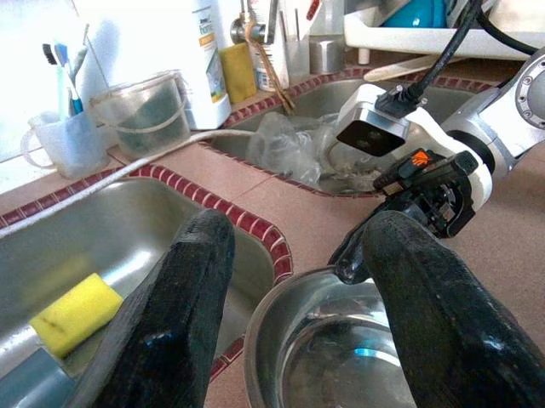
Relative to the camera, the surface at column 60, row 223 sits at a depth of 41.8 cm.
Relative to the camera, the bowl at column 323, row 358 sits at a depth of 20.8 cm.
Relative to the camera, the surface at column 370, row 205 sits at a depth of 33.1 cm.
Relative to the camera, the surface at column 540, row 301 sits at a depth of 22.9 cm.
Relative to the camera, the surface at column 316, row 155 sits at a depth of 64.9 cm.
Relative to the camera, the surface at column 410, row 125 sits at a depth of 22.5 cm.
